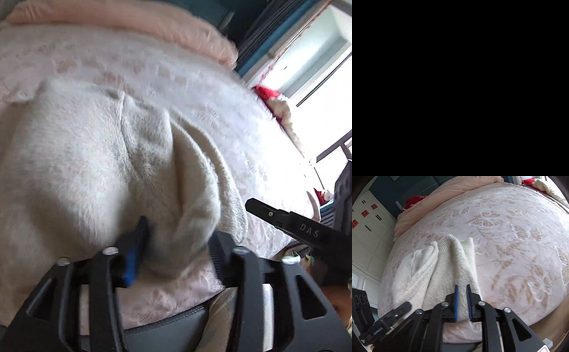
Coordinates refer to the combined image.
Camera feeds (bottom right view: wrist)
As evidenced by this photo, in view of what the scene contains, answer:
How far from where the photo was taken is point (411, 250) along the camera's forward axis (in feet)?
1.425

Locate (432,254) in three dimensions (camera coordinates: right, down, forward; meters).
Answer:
(-0.079, -0.032, 0.211)

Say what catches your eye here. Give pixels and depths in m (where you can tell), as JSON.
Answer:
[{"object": "sweater", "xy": [438, 270], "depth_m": 0.197}, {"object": "pink duvet", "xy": [447, 191]}]

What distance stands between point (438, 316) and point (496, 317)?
0.166 feet

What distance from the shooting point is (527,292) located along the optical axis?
128 mm

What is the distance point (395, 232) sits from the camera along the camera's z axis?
2.688 feet

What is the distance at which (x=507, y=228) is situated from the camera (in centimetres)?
22.9

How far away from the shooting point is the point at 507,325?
4.6cm

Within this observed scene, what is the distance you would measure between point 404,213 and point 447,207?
0.879 metres

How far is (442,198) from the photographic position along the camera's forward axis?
2.255 ft

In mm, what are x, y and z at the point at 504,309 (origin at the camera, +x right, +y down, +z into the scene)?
(40, 39, 63)

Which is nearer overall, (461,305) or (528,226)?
(461,305)

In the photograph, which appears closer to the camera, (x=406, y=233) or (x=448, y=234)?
(x=448, y=234)

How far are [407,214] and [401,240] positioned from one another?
390 millimetres

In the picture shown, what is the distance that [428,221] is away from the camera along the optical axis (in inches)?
21.83

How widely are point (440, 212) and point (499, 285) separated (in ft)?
2.216

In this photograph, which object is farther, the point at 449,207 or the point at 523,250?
the point at 449,207

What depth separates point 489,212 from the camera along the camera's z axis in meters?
0.308
